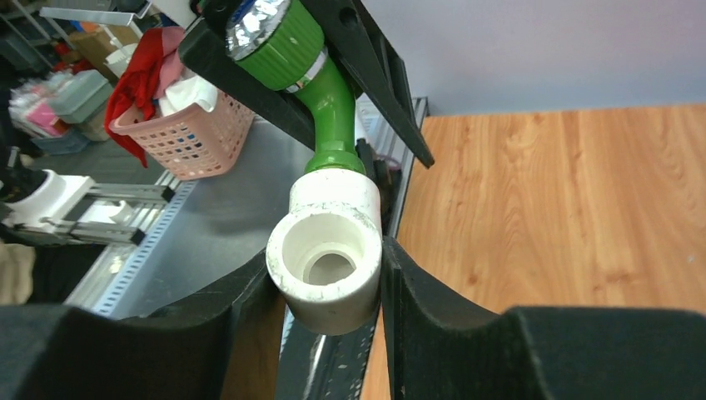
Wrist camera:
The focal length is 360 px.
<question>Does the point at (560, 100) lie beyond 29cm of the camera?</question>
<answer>Yes</answer>
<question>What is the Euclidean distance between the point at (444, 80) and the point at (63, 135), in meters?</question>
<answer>3.383m</answer>
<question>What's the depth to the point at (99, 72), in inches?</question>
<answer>120.4in</answer>
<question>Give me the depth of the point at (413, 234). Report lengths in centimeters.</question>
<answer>54.6cm</answer>
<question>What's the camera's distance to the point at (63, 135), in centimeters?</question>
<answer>291.7cm</answer>
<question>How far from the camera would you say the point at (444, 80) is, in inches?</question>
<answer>27.8in</answer>
